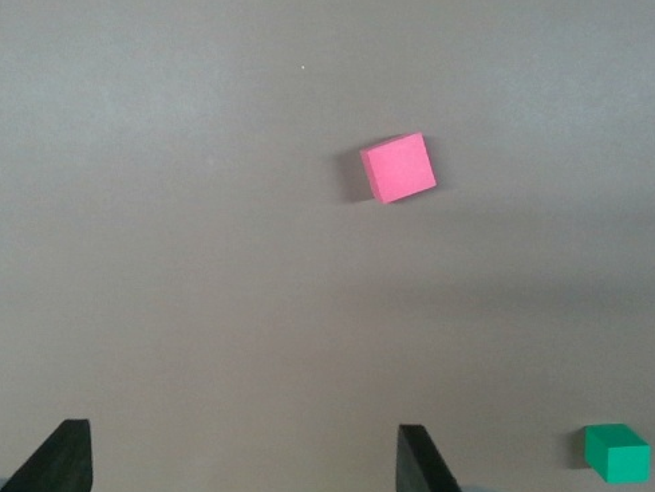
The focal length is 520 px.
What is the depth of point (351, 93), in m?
0.590
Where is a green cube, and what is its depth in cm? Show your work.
Position in the image: (616, 452)
Edge pixels: (618, 424), (618, 483)
Apparent span = 483 − 424 = 59 px
Real span ≈ 7.1 cm
Depth = focal length × real span / apparent span = 520 × 7.1 / 59 = 62.6 cm
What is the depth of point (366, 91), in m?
0.589
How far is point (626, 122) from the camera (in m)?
0.585
